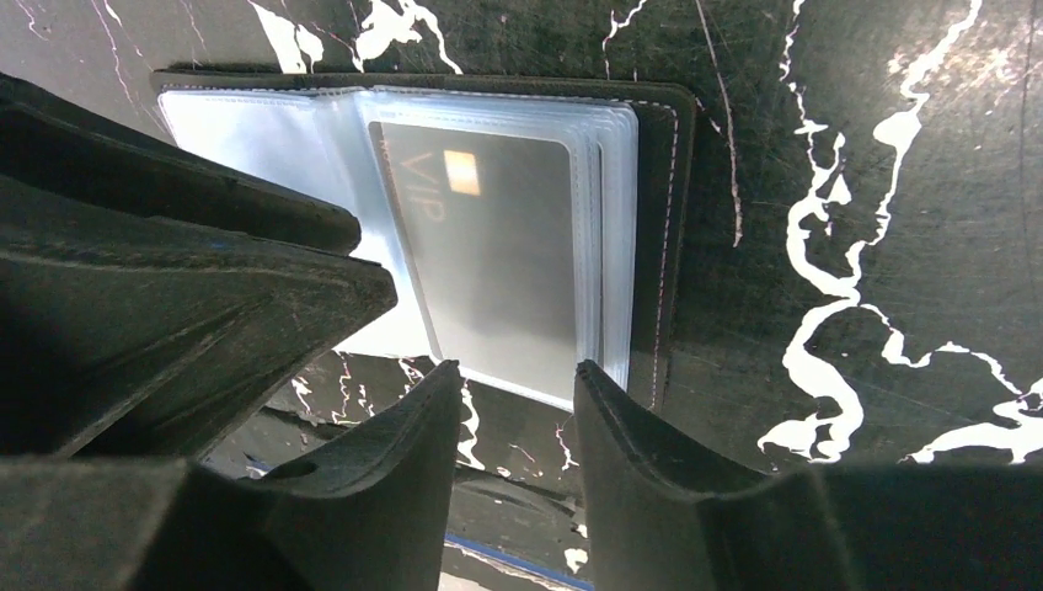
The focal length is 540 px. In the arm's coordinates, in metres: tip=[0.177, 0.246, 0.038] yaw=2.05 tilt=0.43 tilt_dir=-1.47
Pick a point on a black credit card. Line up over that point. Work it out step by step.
Black credit card: at (480, 185)
Going straight down, the gripper lands at: (531, 341)
Error right in the picture ~ -0.013 m
Error up in the picture ~ 0.049 m
Picture right, in the arm's axes = (cos(yaw), sin(yaw)) = (cos(2.05), sin(2.05)) = (-0.461, 0.887)
Picture up, in the arm's axes = (-sin(yaw), cos(yaw)) = (-0.887, -0.461)
Move = error right * picture right + error up * picture up = -0.013 * (-0.461, 0.887) + 0.049 * (-0.887, -0.461) = (-0.037, -0.034) m
Goal = tip + move = (0.177, 0.246) + (-0.037, -0.034) = (0.140, 0.212) m
Distance to move = sqrt((-0.037)**2 + (-0.034)**2) = 0.050 m
Already lined up (within 0.02 m)? 0.050 >= 0.02, so no
